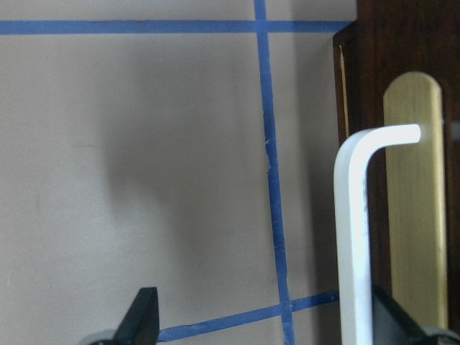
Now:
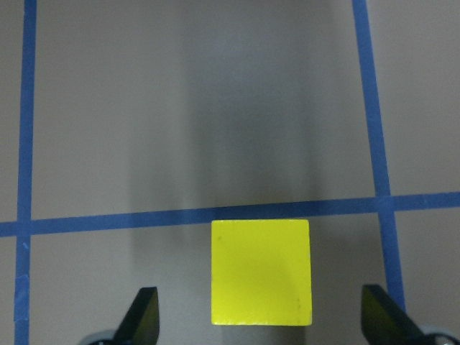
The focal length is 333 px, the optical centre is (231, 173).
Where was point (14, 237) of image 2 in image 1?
out of view
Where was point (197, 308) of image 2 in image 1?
out of view
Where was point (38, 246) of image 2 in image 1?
out of view
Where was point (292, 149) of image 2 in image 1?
out of view
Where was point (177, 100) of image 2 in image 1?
out of view
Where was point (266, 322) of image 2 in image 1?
out of view
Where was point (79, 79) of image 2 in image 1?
out of view
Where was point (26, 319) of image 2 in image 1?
out of view
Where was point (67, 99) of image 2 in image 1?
out of view
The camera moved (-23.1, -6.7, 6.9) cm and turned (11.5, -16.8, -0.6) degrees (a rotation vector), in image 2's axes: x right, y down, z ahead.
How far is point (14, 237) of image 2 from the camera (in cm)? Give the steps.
Same point in image 1: out of view, so can't triangulate
Depth: about 22.5 cm
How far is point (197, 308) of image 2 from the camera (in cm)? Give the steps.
Same point in image 1: out of view, so can't triangulate
Depth: about 21.3 cm
